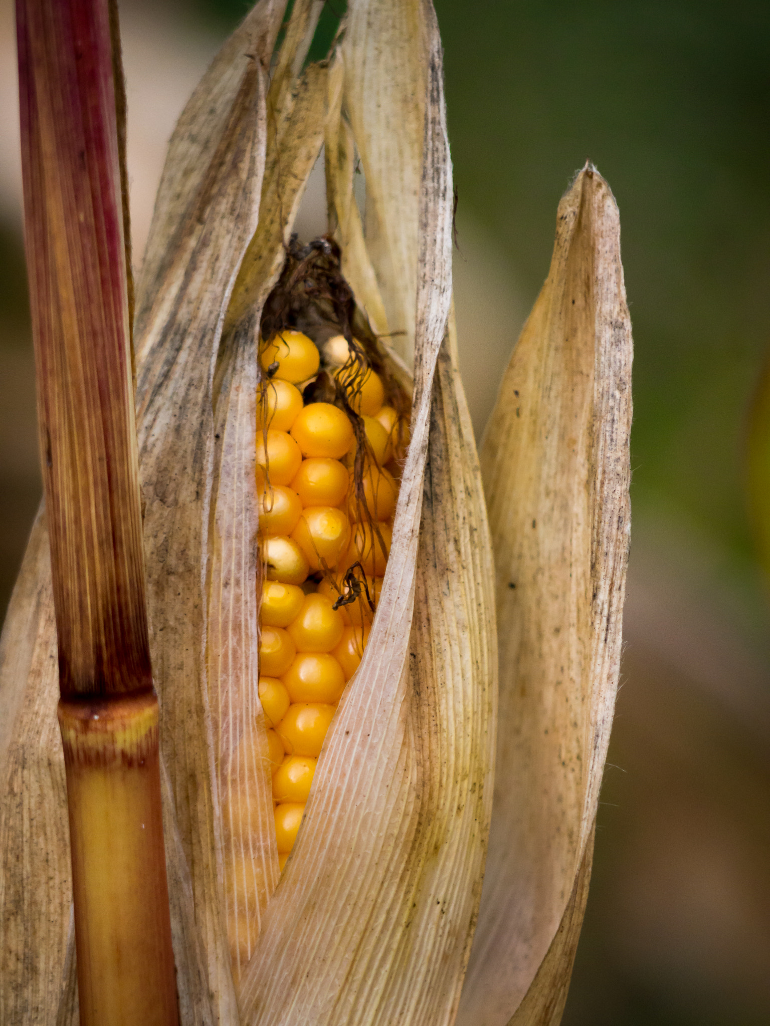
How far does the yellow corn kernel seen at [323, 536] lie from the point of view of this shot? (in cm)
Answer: I'd estimate 9.6 cm.
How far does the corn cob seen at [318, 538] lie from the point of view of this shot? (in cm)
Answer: I'd estimate 9.6 cm.
